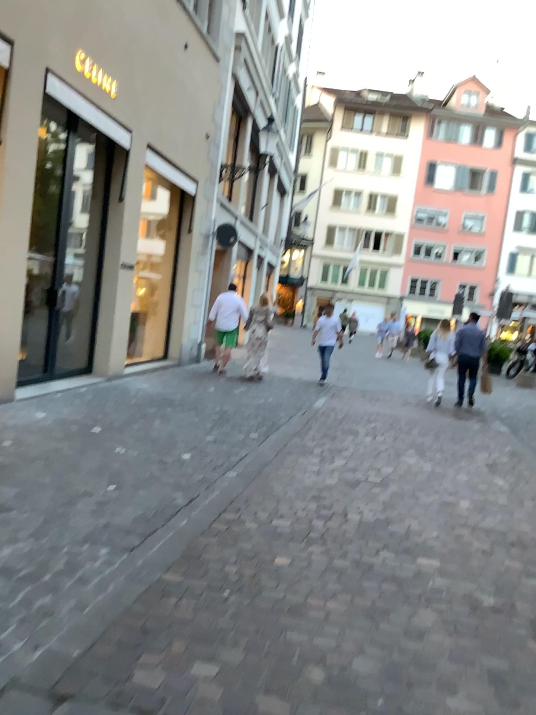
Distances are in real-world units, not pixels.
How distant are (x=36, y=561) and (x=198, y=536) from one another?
908mm

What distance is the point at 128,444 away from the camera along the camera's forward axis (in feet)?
15.5

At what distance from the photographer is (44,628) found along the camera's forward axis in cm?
239

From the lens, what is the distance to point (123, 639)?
7.74 feet

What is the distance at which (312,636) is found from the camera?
2516 millimetres

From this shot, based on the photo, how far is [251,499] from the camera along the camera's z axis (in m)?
4.10

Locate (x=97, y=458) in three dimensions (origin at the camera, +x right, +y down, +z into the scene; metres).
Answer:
(-1.24, 0.79, 4.35)

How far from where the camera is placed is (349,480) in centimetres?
470

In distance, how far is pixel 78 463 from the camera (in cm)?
419

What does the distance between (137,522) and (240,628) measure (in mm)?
1223

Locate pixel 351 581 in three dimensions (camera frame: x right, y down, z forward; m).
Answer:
(0.44, 1.21, 3.11)

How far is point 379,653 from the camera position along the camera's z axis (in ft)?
8.04

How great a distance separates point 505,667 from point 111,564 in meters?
1.86

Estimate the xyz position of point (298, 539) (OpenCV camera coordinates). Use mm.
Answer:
(192, 1146, 3600)

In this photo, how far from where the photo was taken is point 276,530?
3.68 metres
